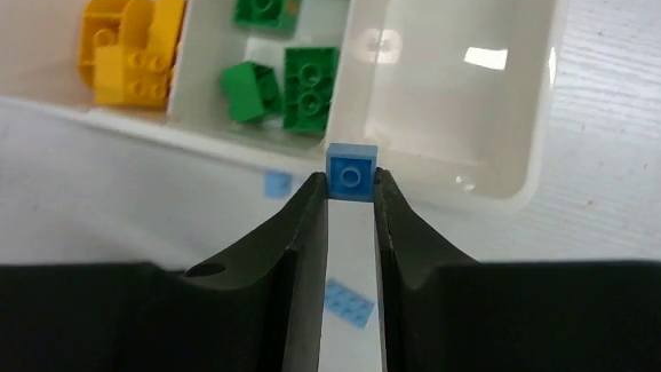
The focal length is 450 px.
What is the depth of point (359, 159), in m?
0.14
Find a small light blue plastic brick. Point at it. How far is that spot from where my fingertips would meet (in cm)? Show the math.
Where the fingertips would meet: pixel (352, 182), depth ≈ 14.9 cm
Small light blue plastic brick: pixel (349, 163), depth ≈ 14.5 cm
Forward = object depth − fingertip depth = 14.5 − 14.9 = -0.4 cm
Right of the fingertips ≈ -0.1 cm
Down from the fingertips ≈ -0.7 cm
Straight-line distance = √(forward² + right² + down²) = √((-0.4)² + (-0.1)² + (-0.7)²) = 0.8 cm
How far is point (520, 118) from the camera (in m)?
0.18
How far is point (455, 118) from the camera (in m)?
0.26
